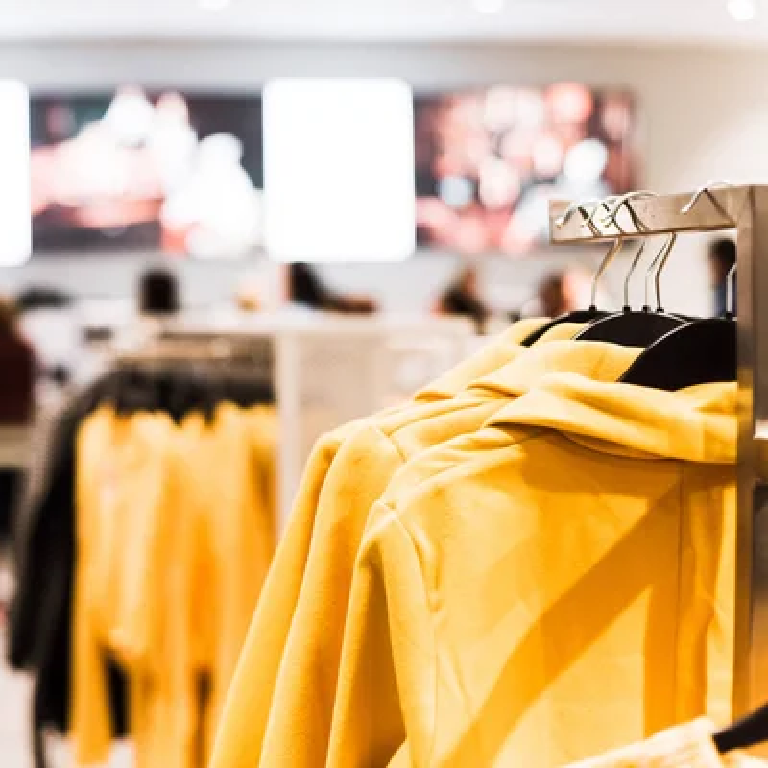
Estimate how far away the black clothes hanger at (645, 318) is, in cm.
112.6
